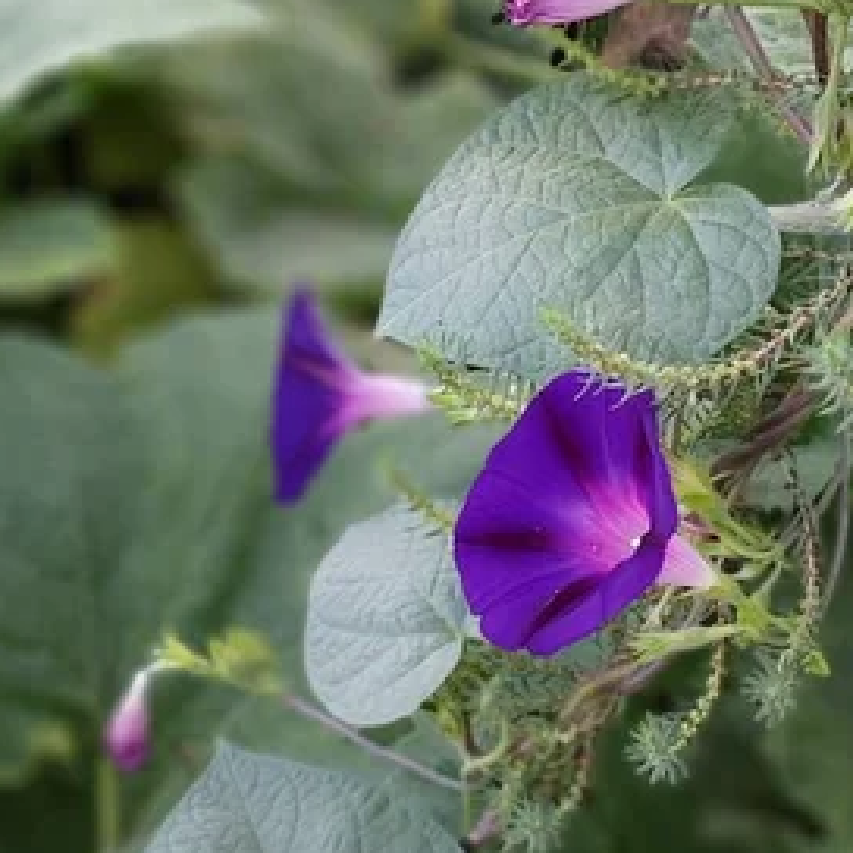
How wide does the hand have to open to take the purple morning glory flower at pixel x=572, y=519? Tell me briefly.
Probably around 5.4 cm.

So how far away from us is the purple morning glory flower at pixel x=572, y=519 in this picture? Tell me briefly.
Roughly 67.7 cm from the viewpoint.

